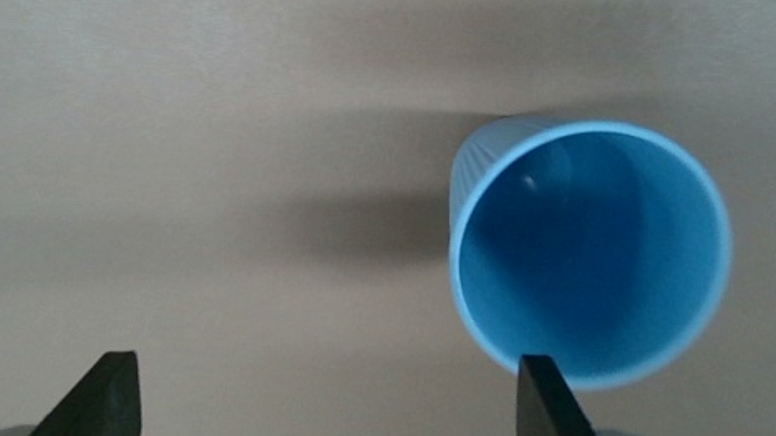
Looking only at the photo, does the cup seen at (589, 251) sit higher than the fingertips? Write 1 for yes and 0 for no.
1
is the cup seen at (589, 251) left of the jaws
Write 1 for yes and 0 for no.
0
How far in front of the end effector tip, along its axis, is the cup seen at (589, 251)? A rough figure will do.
0.10 m
